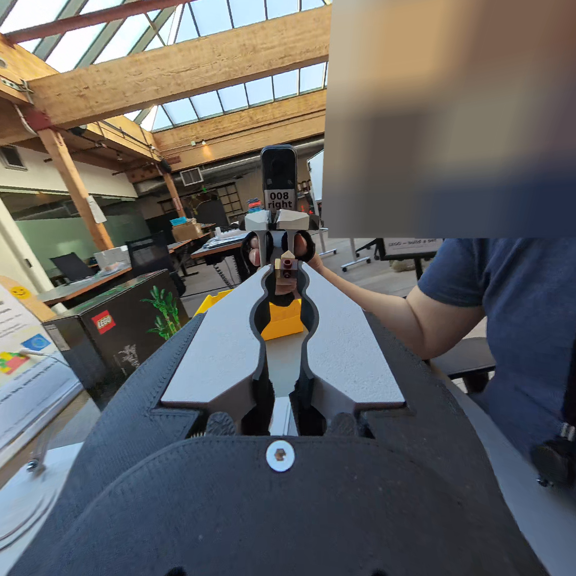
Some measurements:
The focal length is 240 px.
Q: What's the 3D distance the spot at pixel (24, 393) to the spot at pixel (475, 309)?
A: 64.3 cm
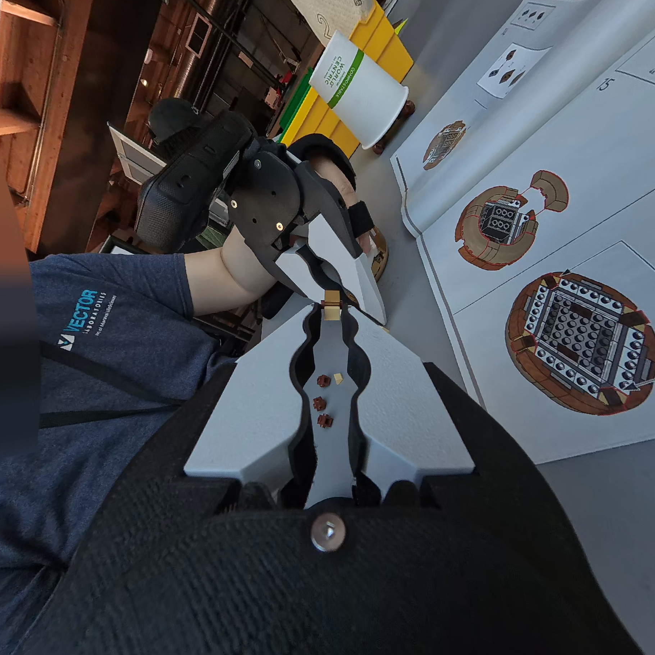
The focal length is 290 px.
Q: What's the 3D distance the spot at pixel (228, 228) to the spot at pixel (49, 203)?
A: 559.9 cm
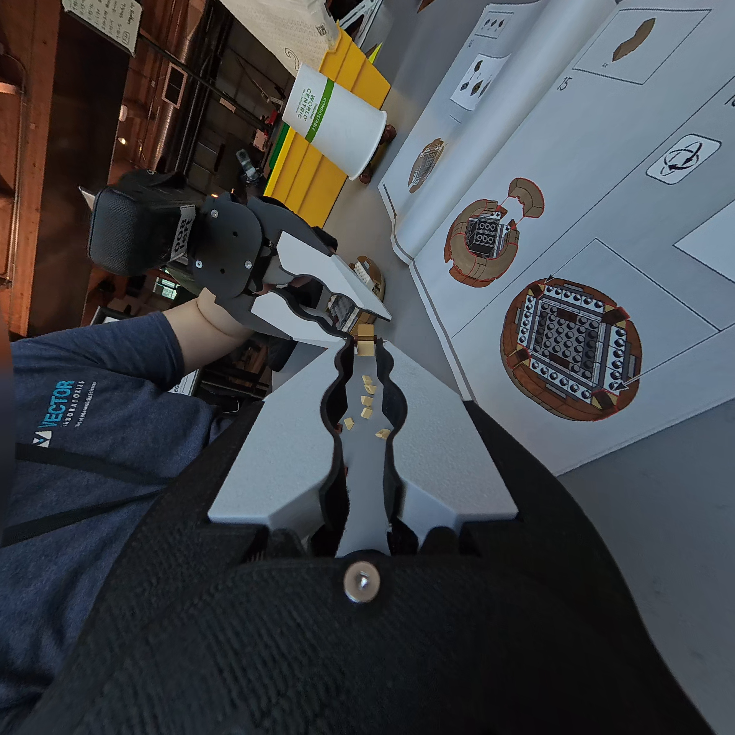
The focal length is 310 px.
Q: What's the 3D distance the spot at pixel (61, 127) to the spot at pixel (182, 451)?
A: 557.0 cm
